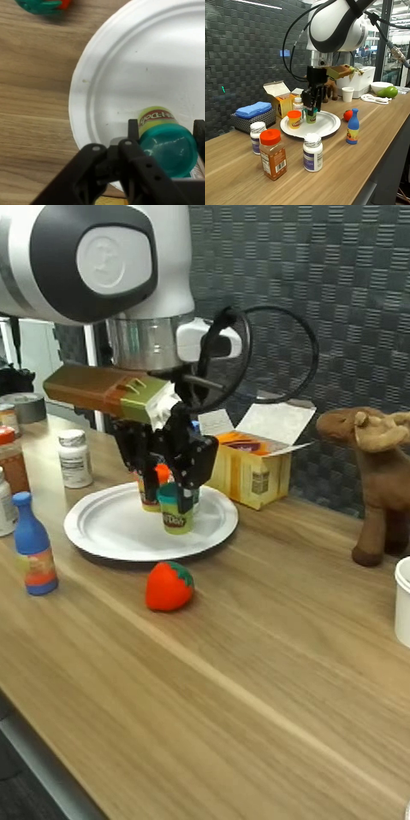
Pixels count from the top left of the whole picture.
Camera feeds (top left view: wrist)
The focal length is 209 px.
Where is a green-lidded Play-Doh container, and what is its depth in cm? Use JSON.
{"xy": [169, 148], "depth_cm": 15.7}
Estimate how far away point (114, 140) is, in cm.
20.6
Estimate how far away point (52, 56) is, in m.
0.181
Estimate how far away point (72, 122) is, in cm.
18.5
